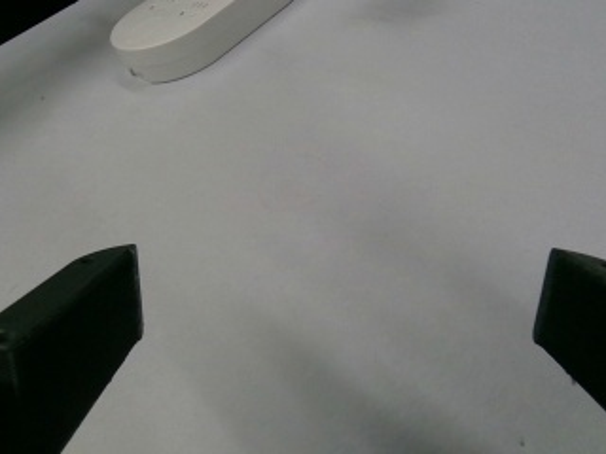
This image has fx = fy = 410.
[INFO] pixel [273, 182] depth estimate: 0.22 m
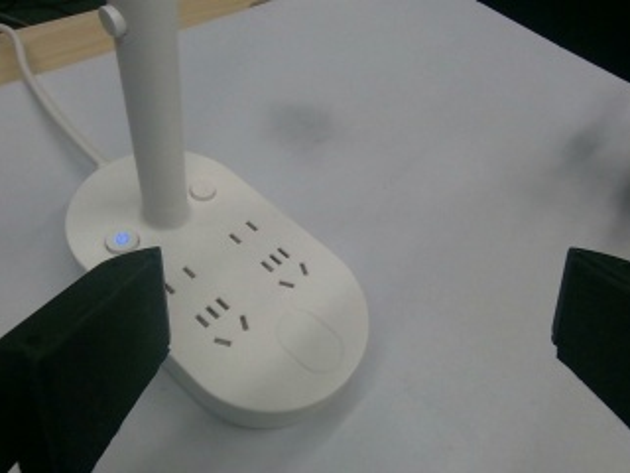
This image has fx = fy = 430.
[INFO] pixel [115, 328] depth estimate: 0.07 m
